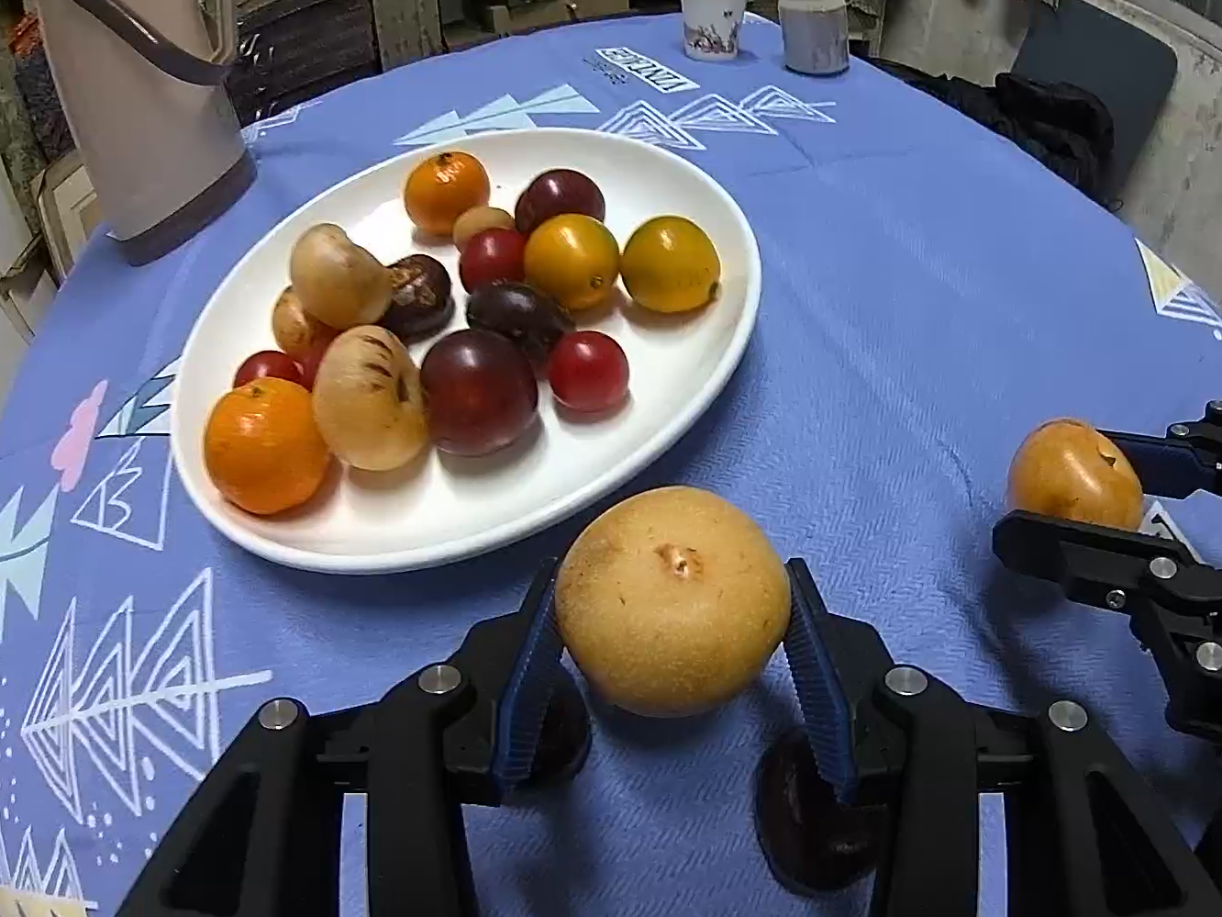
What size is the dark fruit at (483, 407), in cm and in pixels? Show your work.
Real span ≈ 3.8 cm
Edge pixels: (470, 330), (491, 451)
Apparent span = sqrt((491 - 470)^2 + (451 - 330)^2) = 123 px
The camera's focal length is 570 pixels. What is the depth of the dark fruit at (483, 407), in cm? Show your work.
Distance from the camera = focal length * real span / apparent span = 570 * 3.8 / 123 = 17.6 cm
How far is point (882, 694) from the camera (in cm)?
7.4
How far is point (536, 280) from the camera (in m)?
0.207
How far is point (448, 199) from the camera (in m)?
0.242
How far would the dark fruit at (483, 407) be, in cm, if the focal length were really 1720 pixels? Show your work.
Distance from the camera = focal length * real span / apparent span = 1720 * 3.8 / 123 = 53.1 cm
